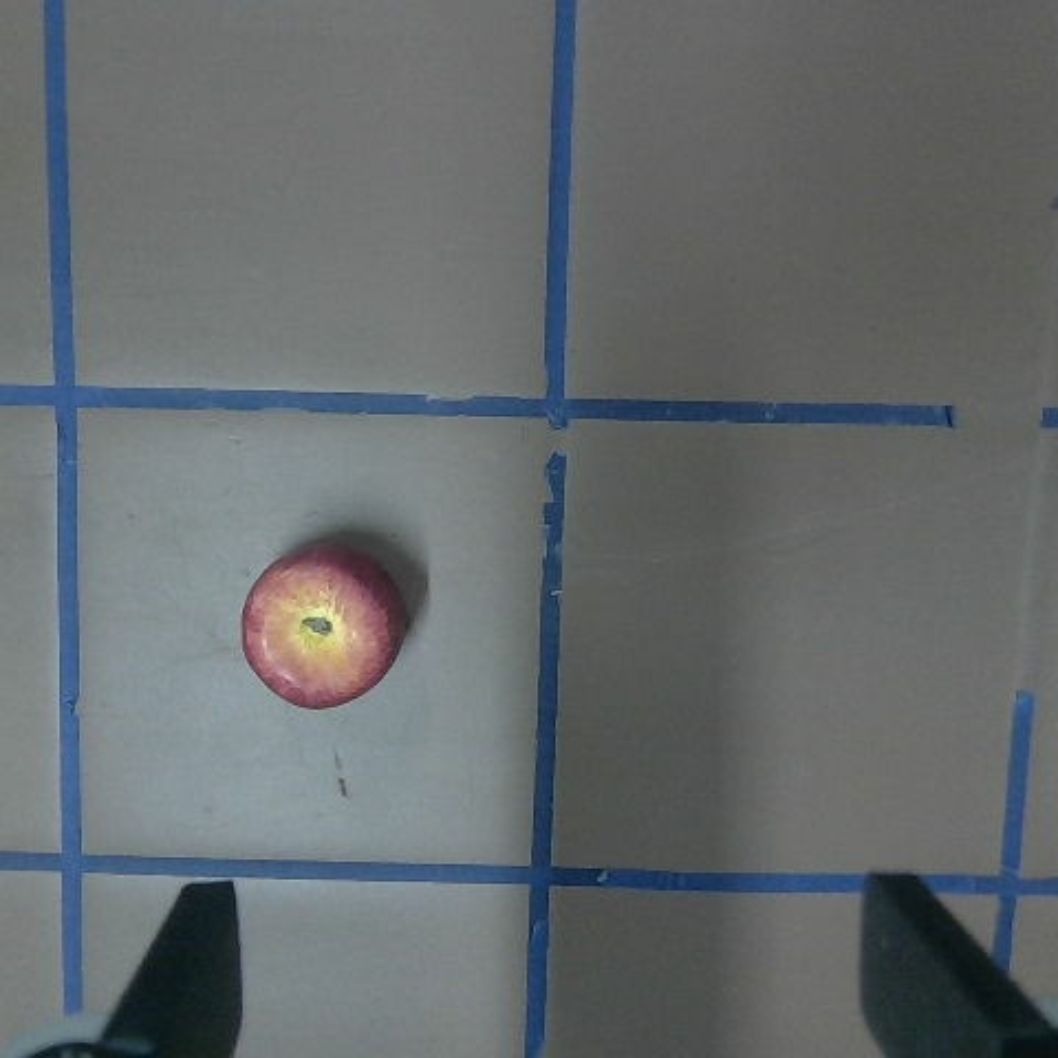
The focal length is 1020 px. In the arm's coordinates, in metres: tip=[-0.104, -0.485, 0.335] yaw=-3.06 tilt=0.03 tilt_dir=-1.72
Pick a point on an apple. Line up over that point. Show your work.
Apple: at (322, 611)
Going straight down, the gripper lands at: (490, 591)
Error right in the picture ~ -0.075 m
Error up in the picture ~ 0.002 m
Picture right, in the arm's axes = (cos(yaw), sin(yaw)) = (cos(-3.06), sin(-3.06)) = (-0.997, -0.082)
Picture up, in the arm's axes = (-sin(yaw), cos(yaw)) = (0.082, -0.997)
Move = error right * picture right + error up * picture up = -0.075 * (-0.997, -0.082) + 0.002 * (0.082, -0.997) = (0.075, 0.004) m
Goal = tip + move = (-0.104, -0.485) + (0.075, 0.004) = (-0.029, -0.481) m
Length of the move = sqrt(0.075**2 + 0.004**2) = 0.075 m
Lined up before moving (within 0.02 m)? 0.075 >= 0.02, so no
